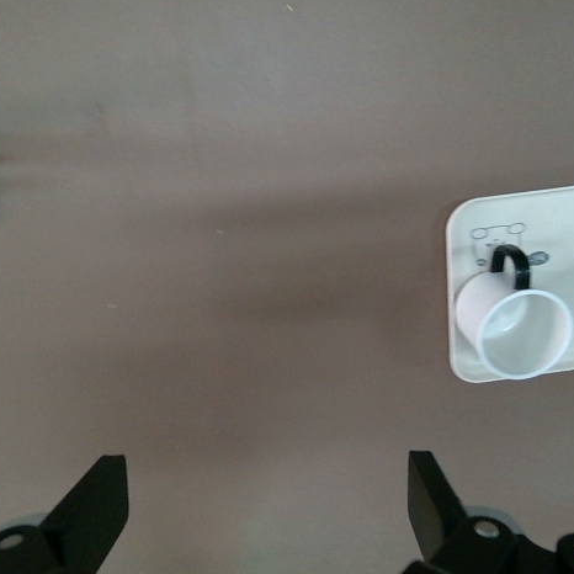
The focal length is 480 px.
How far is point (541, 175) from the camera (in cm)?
49.6
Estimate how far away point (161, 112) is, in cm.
46.3
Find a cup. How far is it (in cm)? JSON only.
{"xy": [516, 327], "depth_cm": 54.6}
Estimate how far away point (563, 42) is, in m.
0.46
